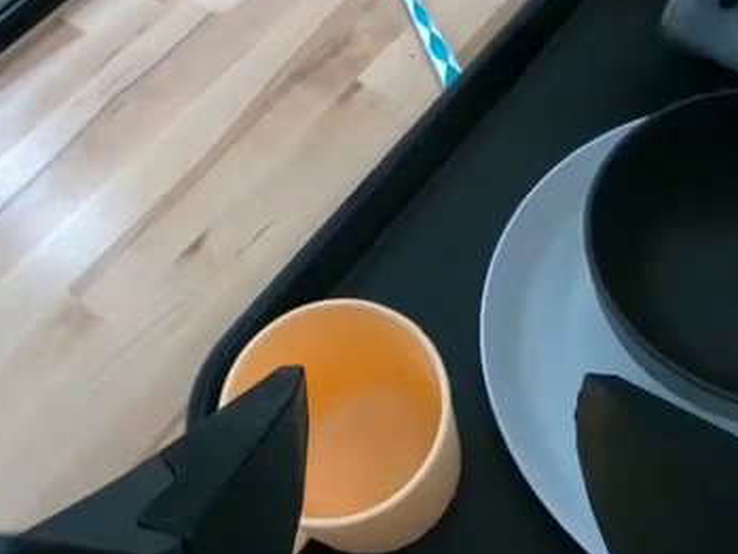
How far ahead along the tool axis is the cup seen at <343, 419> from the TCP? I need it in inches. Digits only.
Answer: 7.8
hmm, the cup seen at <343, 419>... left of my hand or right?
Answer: left
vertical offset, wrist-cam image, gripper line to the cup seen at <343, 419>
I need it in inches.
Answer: down: 5.0
